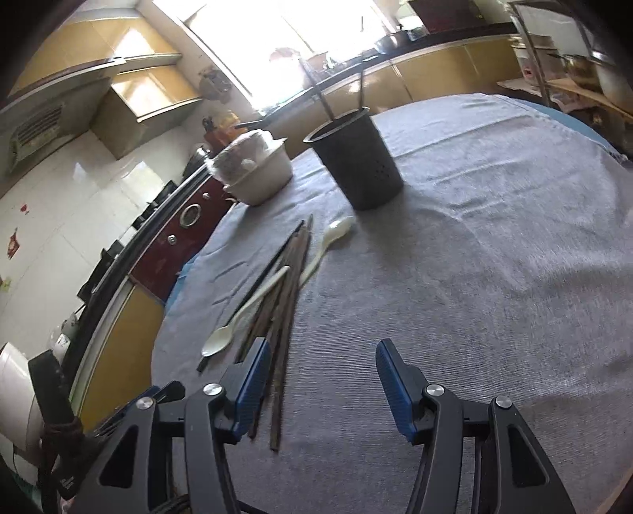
What depth would a depth sensor at the camera report for the spot at pixel (275, 313)?

Around 24.3 centimetres.

Which one is more distant from the lens: the spot at pixel (232, 178) or the spot at pixel (283, 358)?

Farther: the spot at pixel (232, 178)

If I'm looking through this camera, how far away is the spot at pixel (362, 158)?

Maybe 22.4 centimetres.

Are the camera and the spot at pixel (280, 206) separated by more than 70 centimetres? Yes or no?

no

Looking from the camera, how much further away is the spot at pixel (419, 212) than the spot at pixel (364, 367)?

The spot at pixel (419, 212) is farther by 6.3 centimetres.

